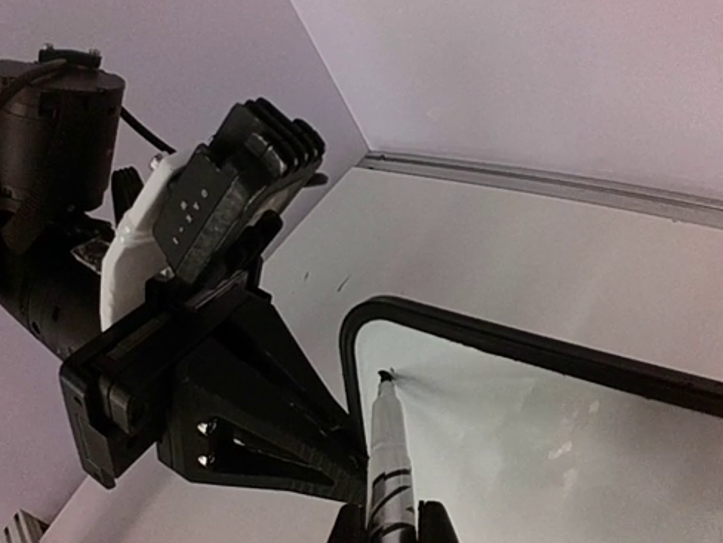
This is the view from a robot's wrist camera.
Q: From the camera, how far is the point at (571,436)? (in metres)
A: 0.114
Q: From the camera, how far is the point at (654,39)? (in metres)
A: 0.372
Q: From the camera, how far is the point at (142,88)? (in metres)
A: 0.546
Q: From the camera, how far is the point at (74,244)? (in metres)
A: 0.190
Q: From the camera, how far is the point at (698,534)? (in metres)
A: 0.100
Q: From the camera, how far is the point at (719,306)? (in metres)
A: 0.361
